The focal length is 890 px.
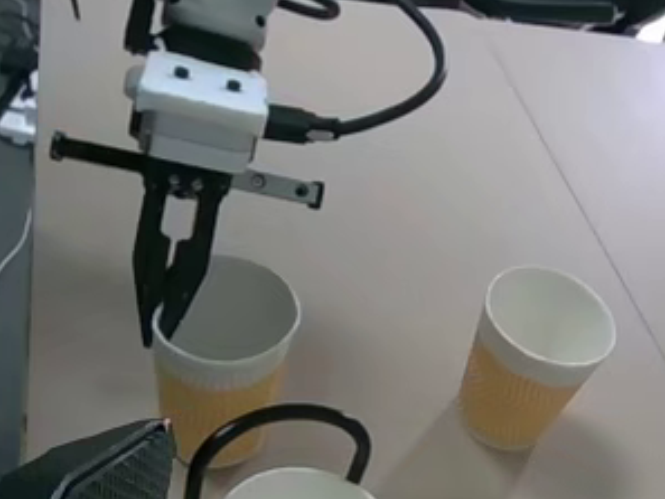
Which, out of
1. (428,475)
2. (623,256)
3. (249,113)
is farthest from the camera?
(623,256)

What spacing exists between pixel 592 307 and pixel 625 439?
3.91 inches

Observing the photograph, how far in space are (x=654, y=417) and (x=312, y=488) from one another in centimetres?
28.0

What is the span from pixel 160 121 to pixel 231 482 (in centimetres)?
18.3

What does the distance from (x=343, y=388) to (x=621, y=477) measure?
0.545 feet

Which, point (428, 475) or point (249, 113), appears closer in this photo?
point (249, 113)

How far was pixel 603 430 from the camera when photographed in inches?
20.13

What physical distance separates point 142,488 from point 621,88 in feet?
2.702

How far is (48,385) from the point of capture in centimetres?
45.4

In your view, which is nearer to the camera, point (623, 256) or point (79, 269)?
point (79, 269)

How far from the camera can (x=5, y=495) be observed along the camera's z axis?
0.078 meters

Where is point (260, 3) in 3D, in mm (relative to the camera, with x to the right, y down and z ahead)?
(-30, -104, 395)

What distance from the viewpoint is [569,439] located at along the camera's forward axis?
502 mm

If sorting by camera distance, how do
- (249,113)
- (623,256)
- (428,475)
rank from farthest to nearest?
(623,256)
(428,475)
(249,113)

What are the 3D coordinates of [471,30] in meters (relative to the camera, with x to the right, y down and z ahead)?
(0.132, -0.205, 0.858)

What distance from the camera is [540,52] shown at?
2.806ft

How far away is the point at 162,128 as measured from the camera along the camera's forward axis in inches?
13.93

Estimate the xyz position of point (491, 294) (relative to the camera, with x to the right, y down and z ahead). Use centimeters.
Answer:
(8.2, 2.4, 45.6)

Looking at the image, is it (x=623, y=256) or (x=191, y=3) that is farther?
(x=623, y=256)

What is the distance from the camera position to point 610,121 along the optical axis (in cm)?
78.9

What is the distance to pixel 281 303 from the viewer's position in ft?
1.398

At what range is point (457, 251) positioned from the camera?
60.7 cm

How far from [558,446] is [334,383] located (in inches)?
5.24
